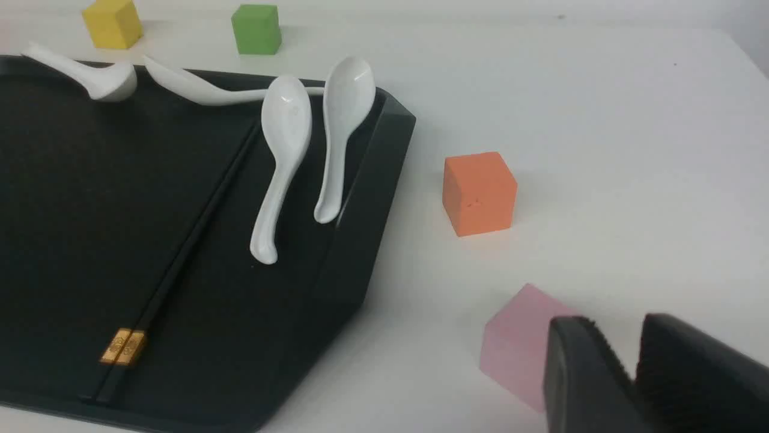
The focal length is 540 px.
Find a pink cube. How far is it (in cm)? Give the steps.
Pixel: (516, 349)
Edges: (507, 389), (542, 291)
Apparent size = √((542 − 507)² + (389 − 291)²) = 104 px
Actual size ≈ 4.8 cm
Depth = focal length × actual size ÷ apparent size = 540 × 4.8 ÷ 104 = 24.9 cm
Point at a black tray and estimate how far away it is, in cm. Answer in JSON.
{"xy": [71, 199], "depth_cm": 35.2}
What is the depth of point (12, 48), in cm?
53.8
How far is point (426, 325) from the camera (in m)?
0.279
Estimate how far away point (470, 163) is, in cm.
31.6
